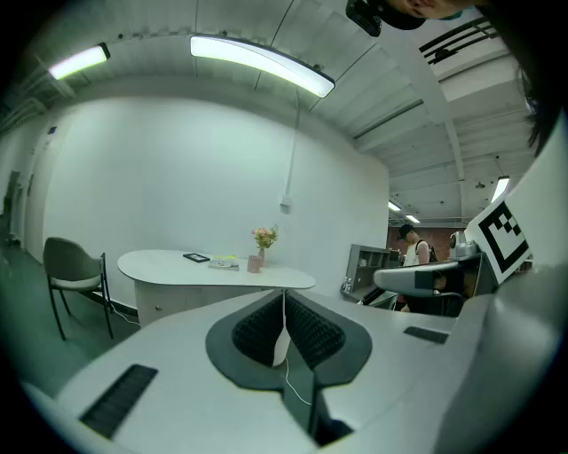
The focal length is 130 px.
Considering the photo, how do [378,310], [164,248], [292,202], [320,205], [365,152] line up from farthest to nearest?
[365,152] → [320,205] → [292,202] → [164,248] → [378,310]

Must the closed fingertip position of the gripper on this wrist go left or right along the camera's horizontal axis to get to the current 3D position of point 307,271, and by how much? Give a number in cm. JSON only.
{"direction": "right", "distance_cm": 24.5}

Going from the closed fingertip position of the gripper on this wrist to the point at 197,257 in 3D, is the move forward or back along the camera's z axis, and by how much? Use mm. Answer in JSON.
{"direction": "forward", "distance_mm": 749}

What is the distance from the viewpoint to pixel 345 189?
1678 mm

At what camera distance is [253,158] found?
119.8 centimetres

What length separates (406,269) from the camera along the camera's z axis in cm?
11.3

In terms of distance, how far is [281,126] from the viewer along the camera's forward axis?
1311 millimetres

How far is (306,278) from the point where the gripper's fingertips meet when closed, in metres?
0.899

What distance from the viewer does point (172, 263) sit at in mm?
656

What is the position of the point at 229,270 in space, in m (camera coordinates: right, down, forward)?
(-0.354, 0.283, 0.800)

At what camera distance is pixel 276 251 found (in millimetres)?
1297

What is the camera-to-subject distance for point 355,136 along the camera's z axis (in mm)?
1789

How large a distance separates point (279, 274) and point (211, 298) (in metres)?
0.478

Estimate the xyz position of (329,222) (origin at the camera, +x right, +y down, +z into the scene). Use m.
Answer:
(0.538, -0.056, 1.559)

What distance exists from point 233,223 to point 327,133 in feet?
5.525

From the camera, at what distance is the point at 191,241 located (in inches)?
39.38

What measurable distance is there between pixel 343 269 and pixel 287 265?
2.737ft

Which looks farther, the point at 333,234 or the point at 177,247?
the point at 333,234

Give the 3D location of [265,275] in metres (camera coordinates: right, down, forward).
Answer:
(-0.128, 0.328, 0.867)

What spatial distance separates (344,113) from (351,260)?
2.064 metres

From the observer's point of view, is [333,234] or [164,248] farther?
[333,234]

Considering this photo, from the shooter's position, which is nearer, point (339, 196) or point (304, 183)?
point (304, 183)

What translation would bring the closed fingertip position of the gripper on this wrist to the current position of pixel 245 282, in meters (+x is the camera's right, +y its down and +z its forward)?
(-0.222, 0.250, 0.572)

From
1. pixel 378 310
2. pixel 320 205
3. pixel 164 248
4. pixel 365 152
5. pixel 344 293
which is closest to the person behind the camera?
pixel 378 310

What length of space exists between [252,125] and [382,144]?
7.025 feet

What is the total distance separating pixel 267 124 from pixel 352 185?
1.363 metres

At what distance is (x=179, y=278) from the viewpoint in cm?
52.0
